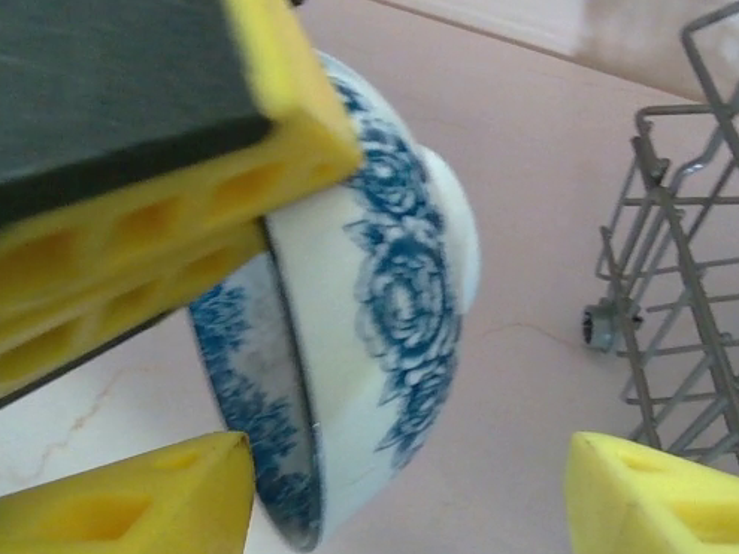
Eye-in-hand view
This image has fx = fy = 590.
Query: Where along the depth axis is the spot at (588, 151), counting from the camera?
Result: ~48.2 centimetres
Query: Where along the depth axis is the bowl seen at (376, 329), counting from the camera?
Result: ~9.4 centimetres
Query: Where along the depth axis is the spot at (503, 272), counting from the camera?
Result: ~42.1 centimetres
Query: Where along the depth axis is the spot at (366, 218), counting from the camera?
Result: ~9.2 centimetres
Query: Where along the depth axis is the spot at (372, 3), counting from the camera?
Result: ~65.0 centimetres
Query: Where along the depth axis is the spot at (730, 215), counting from the camera?
Result: ~42.8 centimetres
